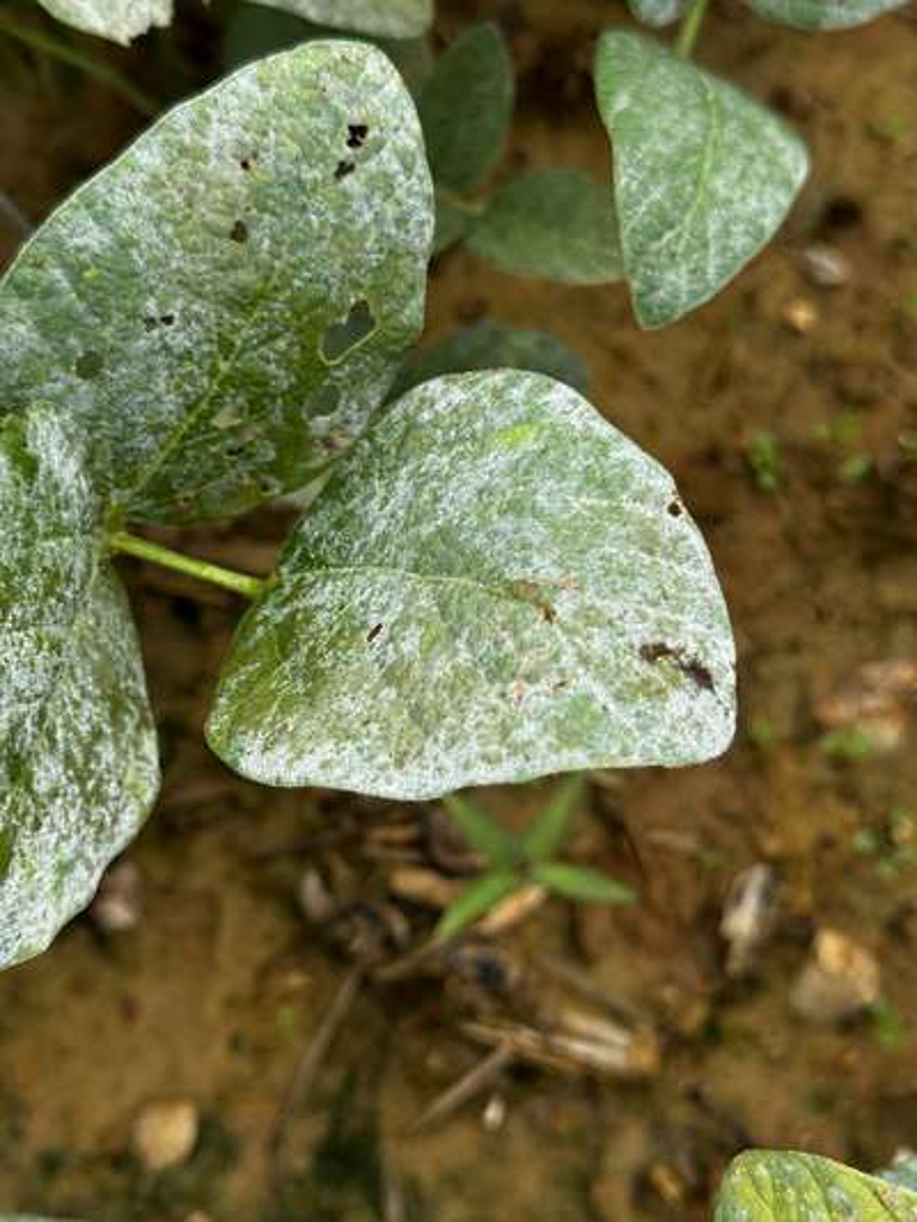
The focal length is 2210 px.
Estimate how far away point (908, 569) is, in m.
0.572
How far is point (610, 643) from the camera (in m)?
0.327
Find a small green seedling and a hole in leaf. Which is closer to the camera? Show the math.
Small green seedling: pixel (526, 860), depth ≈ 53.8 cm
Hole in leaf: pixel (679, 663), depth ≈ 32.5 cm
Compare the depths: 32.5 < 53.8
Closer: hole in leaf
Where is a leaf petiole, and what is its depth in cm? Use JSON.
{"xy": [186, 565], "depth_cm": 37.3}
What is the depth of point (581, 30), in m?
0.567
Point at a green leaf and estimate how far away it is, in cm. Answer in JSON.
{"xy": [480, 606], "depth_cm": 33.7}
